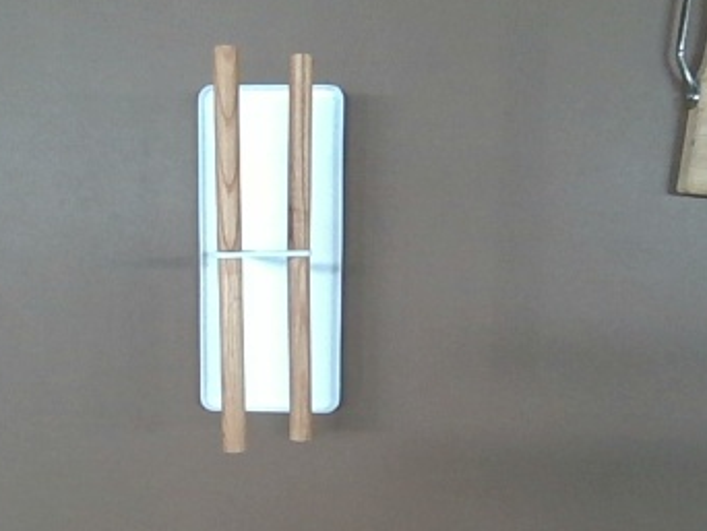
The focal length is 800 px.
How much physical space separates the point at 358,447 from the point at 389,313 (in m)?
0.11

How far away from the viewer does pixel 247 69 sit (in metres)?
0.60

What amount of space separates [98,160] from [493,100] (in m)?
0.29

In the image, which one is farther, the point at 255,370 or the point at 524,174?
the point at 524,174

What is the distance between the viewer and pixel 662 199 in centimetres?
61.1

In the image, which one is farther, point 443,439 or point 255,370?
point 443,439

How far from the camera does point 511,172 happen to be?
60.8cm

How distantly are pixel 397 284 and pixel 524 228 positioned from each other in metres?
0.10

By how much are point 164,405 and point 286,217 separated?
0.18 m

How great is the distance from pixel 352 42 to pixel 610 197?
22.1 centimetres

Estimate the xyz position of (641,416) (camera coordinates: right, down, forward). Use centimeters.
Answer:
(22.0, 11.6, 61.4)

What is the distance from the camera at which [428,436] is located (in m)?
0.61

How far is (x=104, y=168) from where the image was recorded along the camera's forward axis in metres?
0.60

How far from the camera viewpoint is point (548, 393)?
0.61m

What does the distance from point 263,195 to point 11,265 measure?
208 millimetres

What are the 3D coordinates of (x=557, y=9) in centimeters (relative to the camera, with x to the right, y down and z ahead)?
(14.5, -18.2, 60.7)

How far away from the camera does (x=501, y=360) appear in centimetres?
61.1

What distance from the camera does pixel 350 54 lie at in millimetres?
604

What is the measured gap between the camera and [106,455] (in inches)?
23.76

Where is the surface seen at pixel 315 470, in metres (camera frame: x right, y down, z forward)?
(-0.030, 0.159, 0.608)

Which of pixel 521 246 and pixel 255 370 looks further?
pixel 521 246
